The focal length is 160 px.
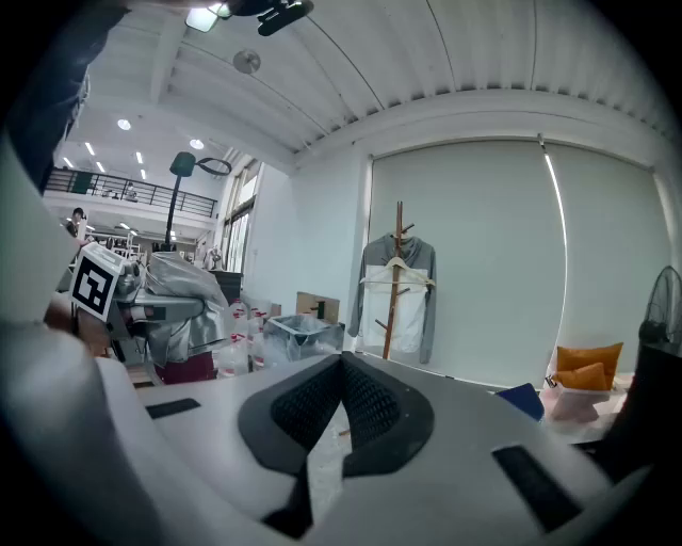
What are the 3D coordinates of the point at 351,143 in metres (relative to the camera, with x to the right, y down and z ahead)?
(0.104, -1.501, 1.550)

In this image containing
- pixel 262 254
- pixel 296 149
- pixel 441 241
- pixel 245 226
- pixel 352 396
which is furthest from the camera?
pixel 245 226

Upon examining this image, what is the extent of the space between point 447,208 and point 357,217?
0.779 m

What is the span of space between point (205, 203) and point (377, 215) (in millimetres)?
6677

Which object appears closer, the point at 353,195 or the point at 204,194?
the point at 353,195

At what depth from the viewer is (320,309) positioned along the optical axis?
1489 mm

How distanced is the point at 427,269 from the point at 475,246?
0.555 meters

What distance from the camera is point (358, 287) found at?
107.8 cm

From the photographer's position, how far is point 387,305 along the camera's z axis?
39.04 inches

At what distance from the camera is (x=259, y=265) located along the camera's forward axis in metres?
2.481

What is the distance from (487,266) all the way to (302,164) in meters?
2.442

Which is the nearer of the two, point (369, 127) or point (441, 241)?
point (441, 241)

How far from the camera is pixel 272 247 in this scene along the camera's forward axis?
227.2 cm

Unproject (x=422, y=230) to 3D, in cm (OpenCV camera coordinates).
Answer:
(67.2, -36.4, 124.3)

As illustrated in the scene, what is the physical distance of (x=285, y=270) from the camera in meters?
2.009

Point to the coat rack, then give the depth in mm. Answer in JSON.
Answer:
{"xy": [395, 278], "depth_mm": 936}

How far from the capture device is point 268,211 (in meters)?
2.500

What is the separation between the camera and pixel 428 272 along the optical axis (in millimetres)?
856
